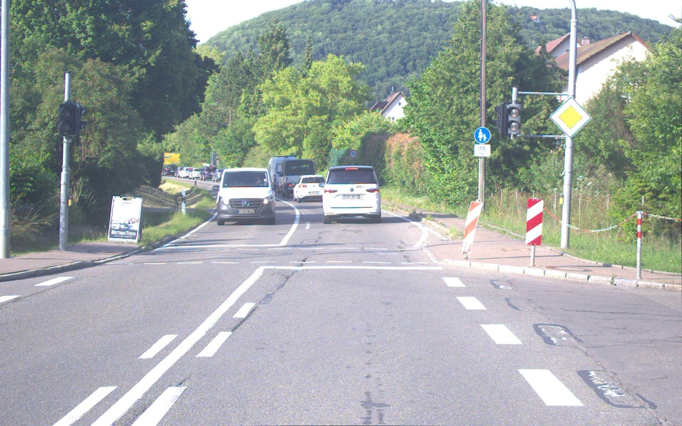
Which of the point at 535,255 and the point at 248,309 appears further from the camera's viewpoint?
the point at 535,255

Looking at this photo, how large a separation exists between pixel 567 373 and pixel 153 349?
151 inches

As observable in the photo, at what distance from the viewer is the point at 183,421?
7704 millimetres

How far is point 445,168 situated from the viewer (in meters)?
52.5

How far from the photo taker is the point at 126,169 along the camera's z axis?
42319 mm

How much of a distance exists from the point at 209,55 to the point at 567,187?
40.2 metres

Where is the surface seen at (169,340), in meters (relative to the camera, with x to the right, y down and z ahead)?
(-1.60, 1.25, 11.53)

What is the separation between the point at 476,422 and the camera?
300 inches

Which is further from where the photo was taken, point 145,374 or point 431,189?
point 431,189

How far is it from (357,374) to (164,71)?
56217 millimetres

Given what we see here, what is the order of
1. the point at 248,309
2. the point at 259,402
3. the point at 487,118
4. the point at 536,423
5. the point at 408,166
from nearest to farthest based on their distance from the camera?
the point at 536,423
the point at 259,402
the point at 248,309
the point at 487,118
the point at 408,166

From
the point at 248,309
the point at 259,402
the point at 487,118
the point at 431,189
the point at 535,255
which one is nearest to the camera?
the point at 259,402

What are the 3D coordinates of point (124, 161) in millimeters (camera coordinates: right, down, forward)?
(-7240, -1595, 41143)

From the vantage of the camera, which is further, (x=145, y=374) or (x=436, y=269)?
(x=436, y=269)

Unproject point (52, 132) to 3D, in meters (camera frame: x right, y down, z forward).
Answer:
(-9.52, -2.50, 40.45)

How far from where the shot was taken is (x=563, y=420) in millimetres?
7696

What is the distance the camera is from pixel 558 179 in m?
37.8

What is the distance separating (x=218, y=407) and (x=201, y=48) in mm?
66434

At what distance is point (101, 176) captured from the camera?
4178 centimetres

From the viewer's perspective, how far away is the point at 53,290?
17197mm

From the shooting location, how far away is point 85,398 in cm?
867

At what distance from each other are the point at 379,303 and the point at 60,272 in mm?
7182

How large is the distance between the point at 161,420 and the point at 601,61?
221ft
